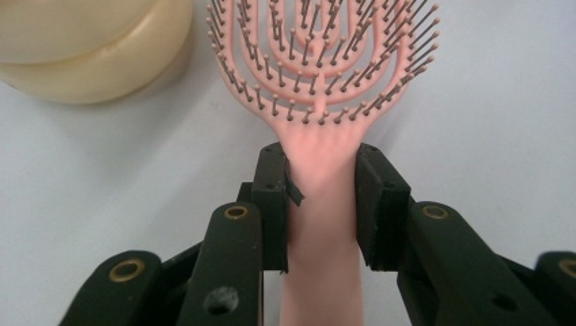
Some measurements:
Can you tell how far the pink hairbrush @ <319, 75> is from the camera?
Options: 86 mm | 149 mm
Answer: 86 mm
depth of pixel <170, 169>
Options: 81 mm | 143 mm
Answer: 143 mm
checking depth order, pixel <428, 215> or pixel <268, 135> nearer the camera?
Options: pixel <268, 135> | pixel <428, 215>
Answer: pixel <428, 215>
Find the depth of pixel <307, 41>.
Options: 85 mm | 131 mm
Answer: 85 mm
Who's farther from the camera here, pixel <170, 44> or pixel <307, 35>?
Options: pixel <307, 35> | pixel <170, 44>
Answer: pixel <170, 44>
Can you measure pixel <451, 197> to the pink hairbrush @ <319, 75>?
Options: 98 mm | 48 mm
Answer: 98 mm
